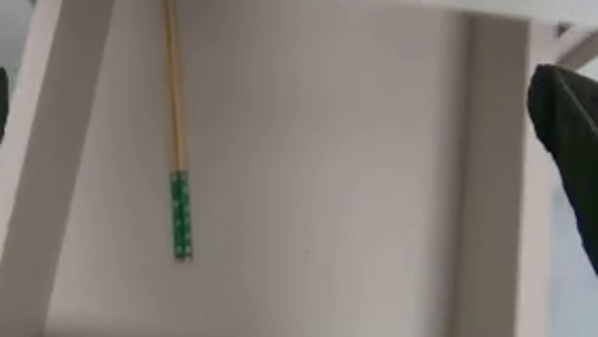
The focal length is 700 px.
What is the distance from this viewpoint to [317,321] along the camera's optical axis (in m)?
0.580

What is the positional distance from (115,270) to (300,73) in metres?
0.234

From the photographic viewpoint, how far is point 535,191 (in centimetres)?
46.9

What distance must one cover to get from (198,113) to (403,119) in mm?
182

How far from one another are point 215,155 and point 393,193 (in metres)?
0.158

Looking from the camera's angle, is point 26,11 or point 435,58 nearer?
point 26,11

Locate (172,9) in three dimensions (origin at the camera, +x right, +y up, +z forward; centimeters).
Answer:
(-11.5, 14.4, 60.9)

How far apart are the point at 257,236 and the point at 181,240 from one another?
65mm

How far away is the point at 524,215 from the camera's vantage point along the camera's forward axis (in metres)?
0.470

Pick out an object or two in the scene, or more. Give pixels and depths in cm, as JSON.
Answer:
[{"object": "wooden chopstick", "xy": [174, 123], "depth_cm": 60.4}]

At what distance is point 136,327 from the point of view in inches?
22.16

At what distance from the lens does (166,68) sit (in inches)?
23.92

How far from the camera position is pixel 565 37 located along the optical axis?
45.8 cm

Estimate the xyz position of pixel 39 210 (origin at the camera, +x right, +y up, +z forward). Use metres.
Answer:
(-0.191, -0.032, 0.493)

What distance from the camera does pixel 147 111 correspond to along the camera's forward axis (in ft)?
1.967

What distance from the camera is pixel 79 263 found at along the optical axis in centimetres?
56.6
